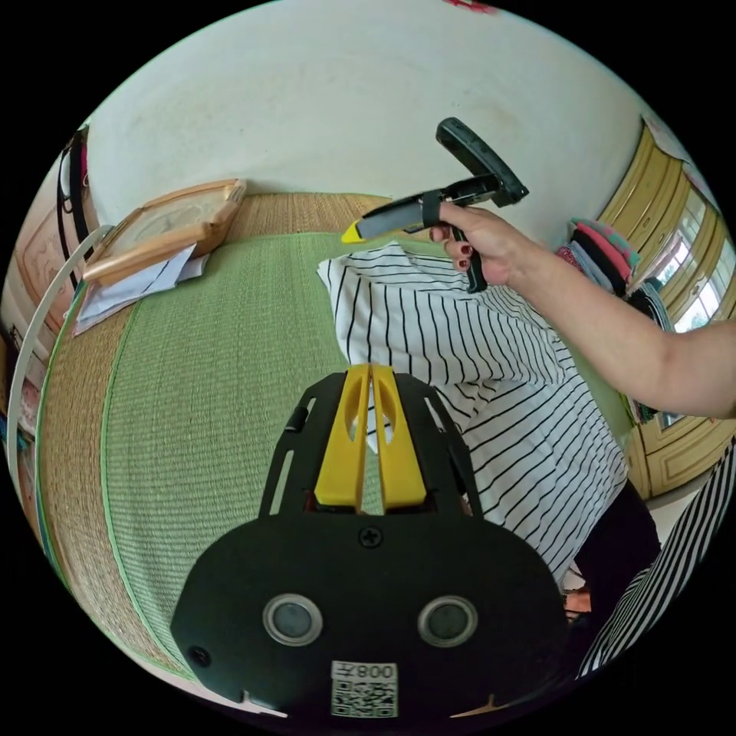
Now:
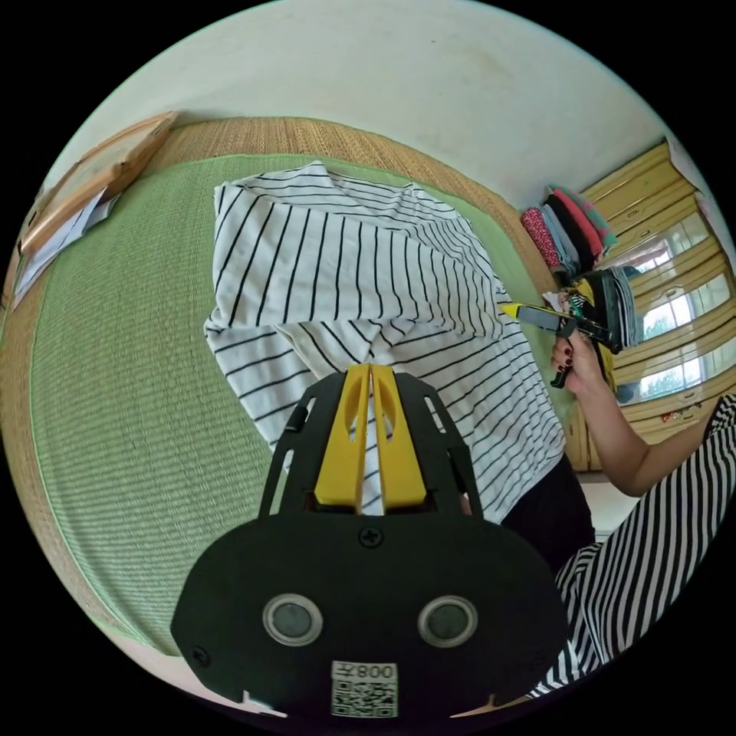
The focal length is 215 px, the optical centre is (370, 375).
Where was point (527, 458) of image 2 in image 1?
[598, 488]
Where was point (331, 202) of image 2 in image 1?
[414, 280]
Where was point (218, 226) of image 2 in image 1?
[334, 301]
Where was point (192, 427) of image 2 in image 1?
hidden
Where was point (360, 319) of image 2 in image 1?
[463, 382]
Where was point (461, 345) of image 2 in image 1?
[537, 394]
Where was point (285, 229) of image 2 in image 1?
[387, 306]
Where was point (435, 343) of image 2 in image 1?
[517, 396]
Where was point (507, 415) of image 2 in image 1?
[578, 452]
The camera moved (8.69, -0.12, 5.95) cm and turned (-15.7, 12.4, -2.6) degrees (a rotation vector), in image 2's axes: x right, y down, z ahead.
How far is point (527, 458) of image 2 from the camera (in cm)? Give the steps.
Same point in image 1: (598, 488)
Lens distortion: too large to triangulate
Depth by eye ≈ 37.9 cm
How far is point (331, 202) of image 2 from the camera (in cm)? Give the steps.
Same point in image 1: (414, 280)
Lens distortion: too large to triangulate
Depth by eye ≈ 30.6 cm
